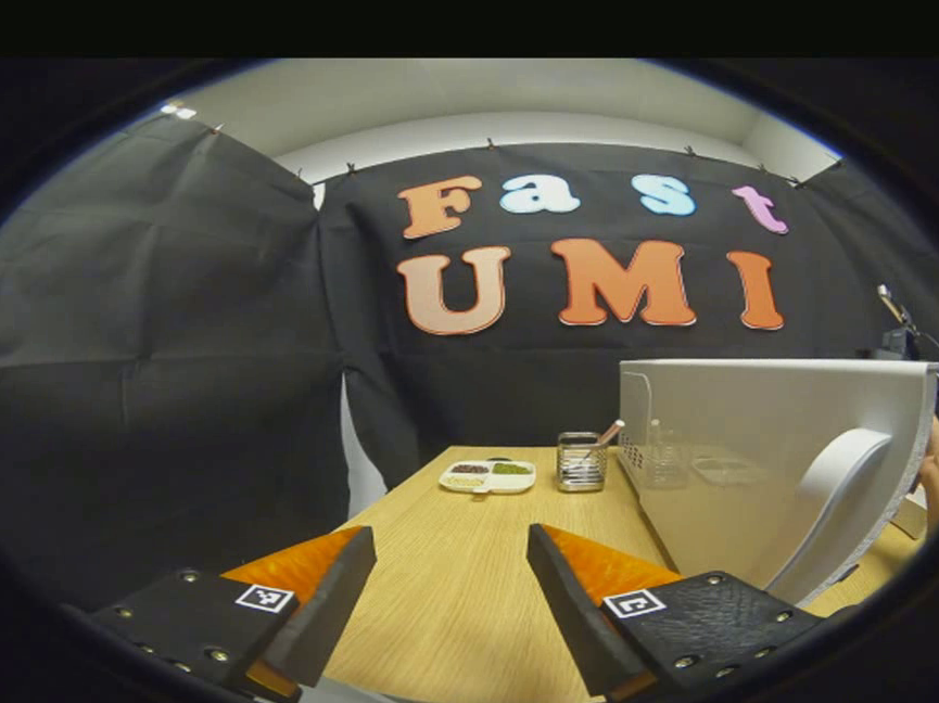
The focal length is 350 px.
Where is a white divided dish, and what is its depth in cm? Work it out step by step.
Position in the image: (489, 475)
Edges: (440, 476), (535, 476)
Size in the image = 535 - 440 = 95 px
Actual size: about 17.0 cm
Distance = focal length * actual size / size in the image = 350 * 17.0 / 95 = 62.6 cm
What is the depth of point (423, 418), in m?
1.057
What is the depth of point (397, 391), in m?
1.082
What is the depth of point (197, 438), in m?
0.626
